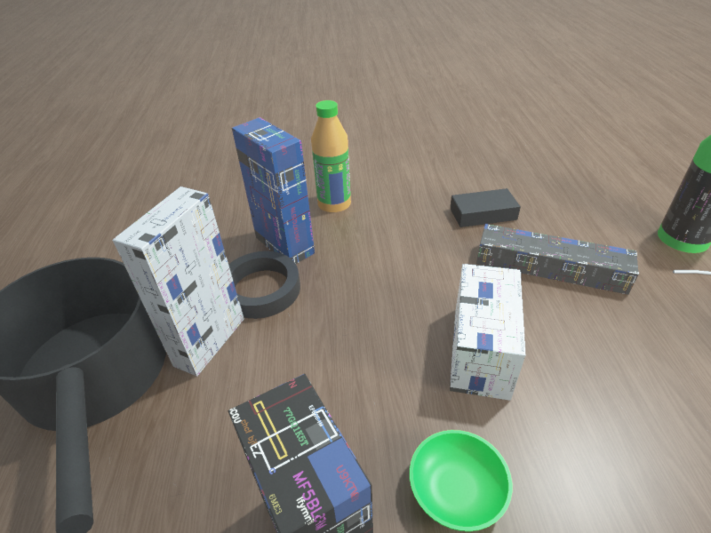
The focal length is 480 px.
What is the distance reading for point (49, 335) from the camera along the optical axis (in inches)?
23.16

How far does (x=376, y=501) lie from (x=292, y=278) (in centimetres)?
29.1

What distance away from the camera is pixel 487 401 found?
1.671ft

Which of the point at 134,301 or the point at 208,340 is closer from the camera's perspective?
the point at 208,340

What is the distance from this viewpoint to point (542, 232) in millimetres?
716

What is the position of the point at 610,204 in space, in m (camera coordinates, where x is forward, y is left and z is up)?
(0.761, -0.403, 0.098)

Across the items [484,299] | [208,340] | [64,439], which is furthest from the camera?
[208,340]

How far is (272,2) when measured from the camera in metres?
1.764

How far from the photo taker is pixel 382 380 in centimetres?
53.3

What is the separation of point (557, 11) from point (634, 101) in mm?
700

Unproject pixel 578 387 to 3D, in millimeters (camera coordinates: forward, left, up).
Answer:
(517, -239, -130)

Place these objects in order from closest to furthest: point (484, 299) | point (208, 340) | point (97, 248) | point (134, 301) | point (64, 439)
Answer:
point (64, 439) → point (484, 299) → point (208, 340) → point (134, 301) → point (97, 248)

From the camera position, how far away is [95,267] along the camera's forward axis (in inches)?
22.37

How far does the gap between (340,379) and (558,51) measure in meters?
1.157

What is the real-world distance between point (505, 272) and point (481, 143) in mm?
458

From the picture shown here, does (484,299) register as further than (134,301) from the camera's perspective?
No

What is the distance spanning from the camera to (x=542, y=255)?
0.622 meters

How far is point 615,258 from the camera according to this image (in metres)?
0.613

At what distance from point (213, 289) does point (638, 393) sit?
1.542 ft

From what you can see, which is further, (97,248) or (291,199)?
(97,248)

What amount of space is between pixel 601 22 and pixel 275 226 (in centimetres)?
134.7

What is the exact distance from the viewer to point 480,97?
1.081 meters

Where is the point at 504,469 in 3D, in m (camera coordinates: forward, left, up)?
(0.431, -0.133, -0.182)
